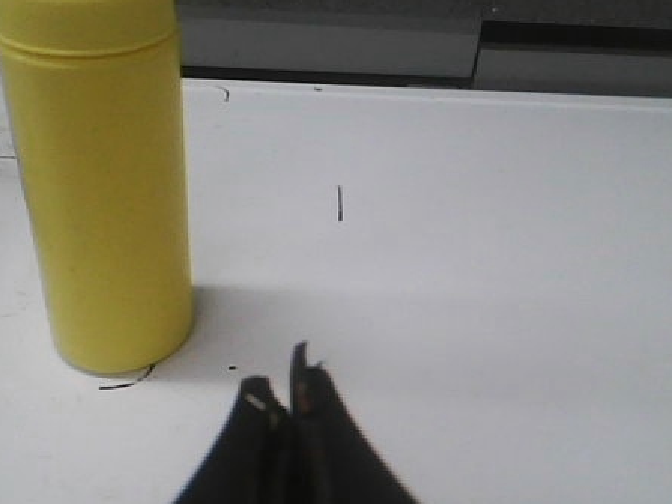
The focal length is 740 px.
Who's closer to the camera, the spot at x=573, y=211 or the spot at x=212, y=98? -> the spot at x=573, y=211
Out of the spot at x=529, y=62 and the spot at x=332, y=152, which is closer in? -> the spot at x=332, y=152
What depth does the camera see the spot at x=599, y=244 at? A rough figure will do. -> 42 centimeters
Is the spot at x=233, y=367 farther from the camera than the spot at x=302, y=167? -> no
need distance the spot at x=332, y=152 to the spot at x=212, y=98
A rough figure will do. -> 11 centimeters
Roughly how far is the spot at x=529, y=62 from the spot at x=599, y=244 in the actual scene? A rough figure will do. -> 20 centimeters
